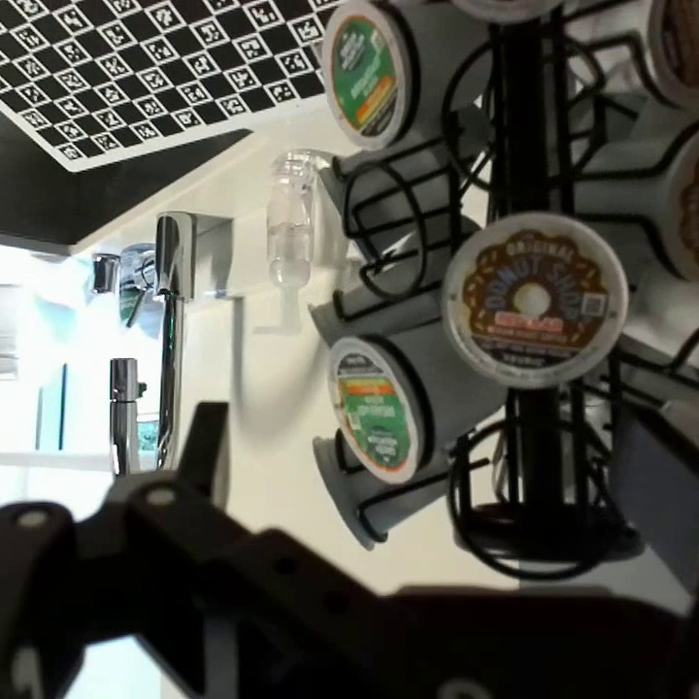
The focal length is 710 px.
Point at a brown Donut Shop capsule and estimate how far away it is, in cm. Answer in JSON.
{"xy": [536, 300], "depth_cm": 20.3}
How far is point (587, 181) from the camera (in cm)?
23.9
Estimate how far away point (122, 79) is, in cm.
50.1
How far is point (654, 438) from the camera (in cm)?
14.1
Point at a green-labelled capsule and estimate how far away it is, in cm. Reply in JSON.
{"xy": [375, 413], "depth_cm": 23.8}
